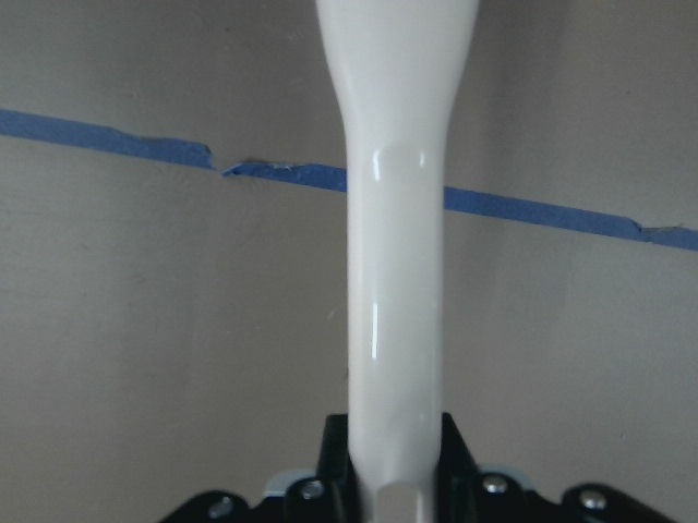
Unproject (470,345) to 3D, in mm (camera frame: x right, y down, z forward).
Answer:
(59, 40, 248)

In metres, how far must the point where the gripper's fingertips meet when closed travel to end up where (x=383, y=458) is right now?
0.036

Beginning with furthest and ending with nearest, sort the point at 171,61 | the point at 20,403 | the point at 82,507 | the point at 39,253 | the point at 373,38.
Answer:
the point at 82,507 > the point at 20,403 > the point at 39,253 > the point at 171,61 > the point at 373,38

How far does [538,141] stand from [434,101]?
10.7 centimetres

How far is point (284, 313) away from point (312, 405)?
55 mm

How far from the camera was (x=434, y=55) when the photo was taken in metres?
0.119

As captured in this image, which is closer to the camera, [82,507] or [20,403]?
[20,403]

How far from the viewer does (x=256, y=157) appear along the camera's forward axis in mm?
206

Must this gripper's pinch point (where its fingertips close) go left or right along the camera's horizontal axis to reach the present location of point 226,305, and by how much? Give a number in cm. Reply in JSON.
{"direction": "left", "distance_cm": 6.9}

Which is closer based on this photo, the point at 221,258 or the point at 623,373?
the point at 221,258

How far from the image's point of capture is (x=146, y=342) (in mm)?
237

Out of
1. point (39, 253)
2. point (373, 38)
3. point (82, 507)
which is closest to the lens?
point (373, 38)

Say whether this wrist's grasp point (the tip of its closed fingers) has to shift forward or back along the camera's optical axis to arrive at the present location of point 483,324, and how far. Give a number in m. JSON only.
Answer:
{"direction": "forward", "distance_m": 0.083}

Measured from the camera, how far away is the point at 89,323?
0.757ft

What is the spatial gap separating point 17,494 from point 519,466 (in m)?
0.271

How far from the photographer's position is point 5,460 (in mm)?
258

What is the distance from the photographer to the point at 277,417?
0.847 ft

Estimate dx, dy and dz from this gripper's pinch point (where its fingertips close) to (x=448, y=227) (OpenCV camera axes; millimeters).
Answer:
(31, -74, 62)

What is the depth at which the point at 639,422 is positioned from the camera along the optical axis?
10.79 inches

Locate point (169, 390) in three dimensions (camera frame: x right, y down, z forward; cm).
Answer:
(-8.9, 6.2, 24.8)

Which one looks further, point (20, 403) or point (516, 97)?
point (20, 403)

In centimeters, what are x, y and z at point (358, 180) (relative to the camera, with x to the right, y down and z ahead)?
(0.2, -2.0, 12.4)

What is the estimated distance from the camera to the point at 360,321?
0.415 ft

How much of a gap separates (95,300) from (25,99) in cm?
8.7

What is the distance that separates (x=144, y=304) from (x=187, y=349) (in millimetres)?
29

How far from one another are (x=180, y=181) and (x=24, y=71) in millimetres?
68

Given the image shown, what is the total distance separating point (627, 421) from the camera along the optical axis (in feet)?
0.896
